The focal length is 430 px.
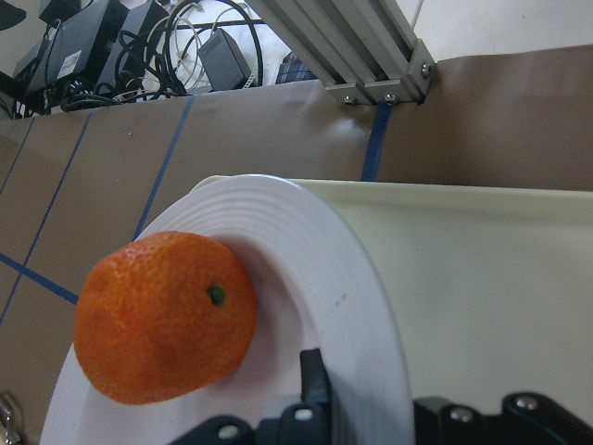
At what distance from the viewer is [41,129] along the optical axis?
72.1 centimetres

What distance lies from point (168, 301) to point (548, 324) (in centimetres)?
16.0

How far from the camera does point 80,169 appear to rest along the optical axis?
0.563 m

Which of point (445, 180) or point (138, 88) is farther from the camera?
point (138, 88)

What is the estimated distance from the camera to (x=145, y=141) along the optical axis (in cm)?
47.7

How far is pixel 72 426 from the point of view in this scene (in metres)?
0.217

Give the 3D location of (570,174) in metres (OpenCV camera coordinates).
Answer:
(0.127, -0.021, 0.203)

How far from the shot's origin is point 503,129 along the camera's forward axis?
230 millimetres

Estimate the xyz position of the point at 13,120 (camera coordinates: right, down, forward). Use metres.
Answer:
(-0.578, -0.197, 0.853)

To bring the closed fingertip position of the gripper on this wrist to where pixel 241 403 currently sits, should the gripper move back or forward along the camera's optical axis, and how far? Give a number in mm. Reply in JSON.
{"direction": "forward", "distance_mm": 30}

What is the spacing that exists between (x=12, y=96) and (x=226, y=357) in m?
1.058

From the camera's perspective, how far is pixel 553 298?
18.9cm

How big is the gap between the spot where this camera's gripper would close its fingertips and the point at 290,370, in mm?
19

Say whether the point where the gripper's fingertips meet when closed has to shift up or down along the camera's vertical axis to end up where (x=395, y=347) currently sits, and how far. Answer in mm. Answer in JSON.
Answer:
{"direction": "up", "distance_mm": 25}

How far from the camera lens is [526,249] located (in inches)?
7.94

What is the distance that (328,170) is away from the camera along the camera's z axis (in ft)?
0.973

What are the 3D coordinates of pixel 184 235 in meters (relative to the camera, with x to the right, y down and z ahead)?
(-0.049, 0.006, 0.180)

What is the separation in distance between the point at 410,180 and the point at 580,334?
116 millimetres

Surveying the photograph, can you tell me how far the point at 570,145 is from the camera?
20.7cm

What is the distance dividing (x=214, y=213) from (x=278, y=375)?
0.074 metres

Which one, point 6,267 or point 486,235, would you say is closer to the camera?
point 486,235

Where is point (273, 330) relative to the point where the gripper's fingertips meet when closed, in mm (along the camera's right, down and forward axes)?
(-23, -14, 19)

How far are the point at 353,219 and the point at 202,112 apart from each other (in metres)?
0.228

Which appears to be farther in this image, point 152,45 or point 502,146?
point 152,45

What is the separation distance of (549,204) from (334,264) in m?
0.124

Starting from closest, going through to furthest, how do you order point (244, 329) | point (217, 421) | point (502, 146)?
point (217, 421), point (244, 329), point (502, 146)

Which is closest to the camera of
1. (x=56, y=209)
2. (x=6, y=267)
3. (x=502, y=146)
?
(x=502, y=146)
